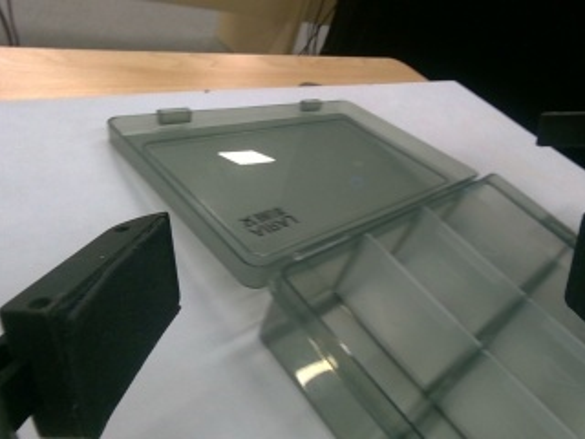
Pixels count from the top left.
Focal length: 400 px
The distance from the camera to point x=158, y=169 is 20.0 centimetres.
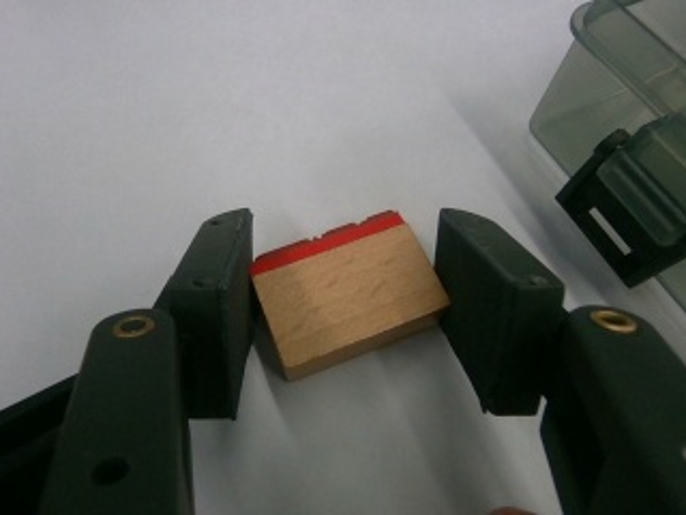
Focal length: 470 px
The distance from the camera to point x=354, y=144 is 12.6 centimetres.
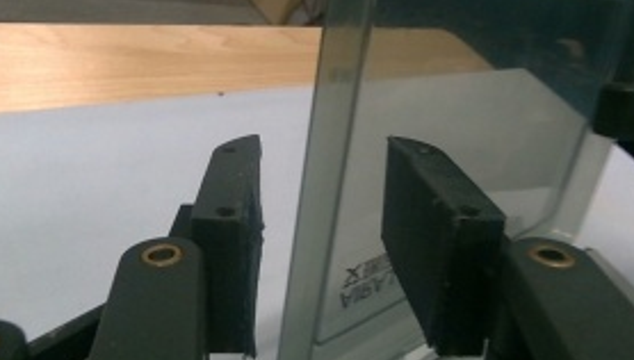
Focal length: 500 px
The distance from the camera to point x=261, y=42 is 40.1 centimetres.
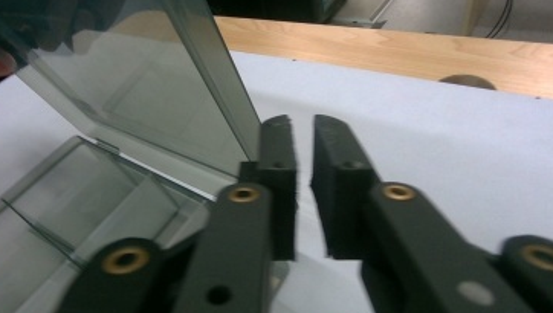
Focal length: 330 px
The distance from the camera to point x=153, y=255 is 6.1 centimetres.
